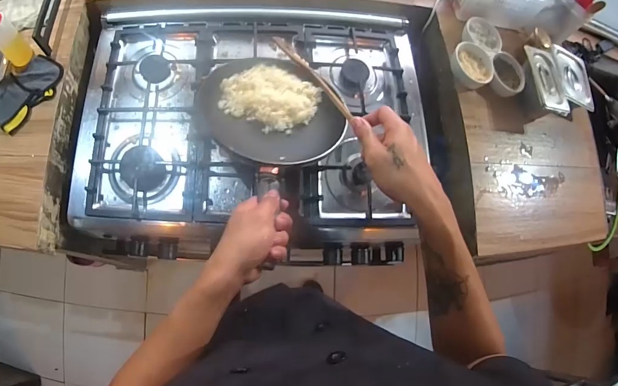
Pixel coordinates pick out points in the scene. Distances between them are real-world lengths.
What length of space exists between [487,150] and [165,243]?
2.478 feet

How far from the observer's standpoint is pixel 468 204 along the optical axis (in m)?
0.77

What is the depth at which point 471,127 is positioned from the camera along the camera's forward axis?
79.6 centimetres

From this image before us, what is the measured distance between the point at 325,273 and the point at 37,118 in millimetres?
1219

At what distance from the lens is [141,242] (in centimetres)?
74.4

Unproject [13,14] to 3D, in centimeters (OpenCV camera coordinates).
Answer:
(-75.5, -47.3, 65.9)

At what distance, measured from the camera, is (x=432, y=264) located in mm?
435

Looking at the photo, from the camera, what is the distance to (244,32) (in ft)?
2.64

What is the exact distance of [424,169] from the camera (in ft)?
1.42

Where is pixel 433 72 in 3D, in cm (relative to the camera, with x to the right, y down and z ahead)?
(34.2, -30.3, 90.6)

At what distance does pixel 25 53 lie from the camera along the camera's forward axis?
645 millimetres

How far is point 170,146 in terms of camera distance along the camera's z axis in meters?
0.75

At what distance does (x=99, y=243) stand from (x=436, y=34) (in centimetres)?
102.9

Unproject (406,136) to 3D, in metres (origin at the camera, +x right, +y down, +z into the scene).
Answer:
(0.121, -0.066, 0.442)

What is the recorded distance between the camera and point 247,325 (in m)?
0.47

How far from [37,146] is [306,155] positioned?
55.8cm
